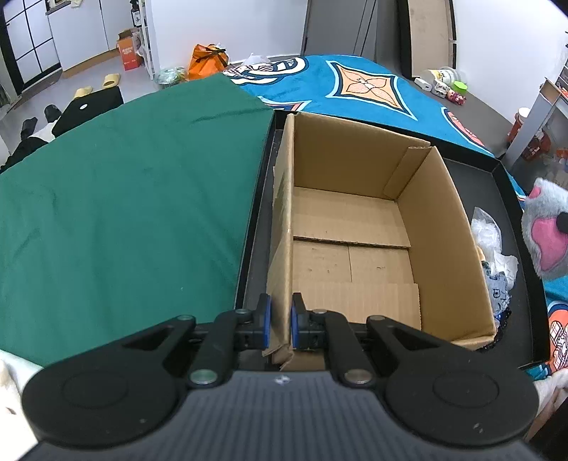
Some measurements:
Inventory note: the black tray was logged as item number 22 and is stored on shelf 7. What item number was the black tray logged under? Item number 22
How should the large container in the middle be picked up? Grip it gently by a side wall so the thin panels don't bend or crush.
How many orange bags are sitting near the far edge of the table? One
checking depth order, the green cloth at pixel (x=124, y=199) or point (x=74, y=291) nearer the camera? point (x=74, y=291)
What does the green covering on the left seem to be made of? Fabric
